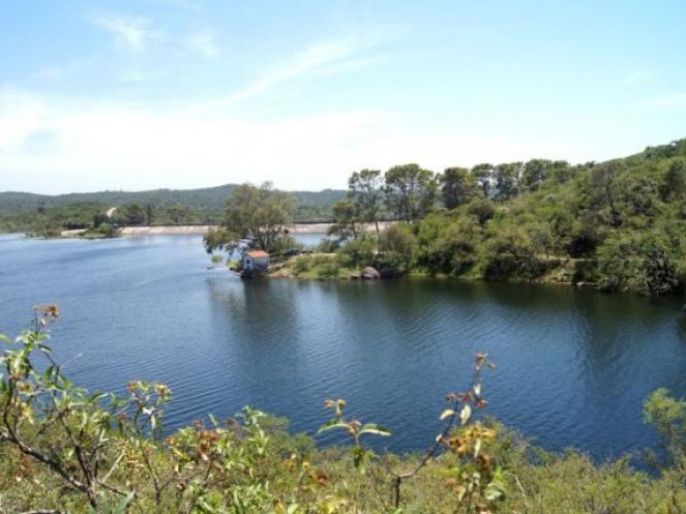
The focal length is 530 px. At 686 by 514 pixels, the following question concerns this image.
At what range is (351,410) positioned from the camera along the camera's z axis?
86.5 ft

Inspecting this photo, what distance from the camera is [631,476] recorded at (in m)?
17.7

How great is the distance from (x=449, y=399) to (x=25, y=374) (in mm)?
3300

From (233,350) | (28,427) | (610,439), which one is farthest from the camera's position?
(233,350)

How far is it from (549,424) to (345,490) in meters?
21.0

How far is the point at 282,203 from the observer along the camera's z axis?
76.7 m

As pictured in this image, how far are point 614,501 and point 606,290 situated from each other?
41.1 m

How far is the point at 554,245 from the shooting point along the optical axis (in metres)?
60.8

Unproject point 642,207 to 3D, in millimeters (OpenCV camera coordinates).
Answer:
(33139, -5506, 59748)

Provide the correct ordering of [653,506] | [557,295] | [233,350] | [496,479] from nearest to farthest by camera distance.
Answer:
[496,479], [653,506], [233,350], [557,295]

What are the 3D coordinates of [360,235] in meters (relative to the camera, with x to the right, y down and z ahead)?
(2.43, -3.03, 74.22)

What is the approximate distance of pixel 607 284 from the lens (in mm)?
51569

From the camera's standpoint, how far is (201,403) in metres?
27.8

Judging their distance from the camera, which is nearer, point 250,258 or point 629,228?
point 629,228

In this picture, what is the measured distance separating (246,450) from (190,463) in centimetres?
70

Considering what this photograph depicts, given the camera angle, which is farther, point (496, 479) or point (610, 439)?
point (610, 439)

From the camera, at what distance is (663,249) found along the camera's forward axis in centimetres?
4920

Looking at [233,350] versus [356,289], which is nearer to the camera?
[233,350]

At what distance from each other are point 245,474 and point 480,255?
2363 inches

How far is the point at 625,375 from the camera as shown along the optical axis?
96.3 ft

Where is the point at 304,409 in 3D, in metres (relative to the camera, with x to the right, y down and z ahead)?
(-1.96, 7.76, 27.00)

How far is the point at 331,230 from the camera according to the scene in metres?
77.7

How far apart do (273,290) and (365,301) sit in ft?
43.0
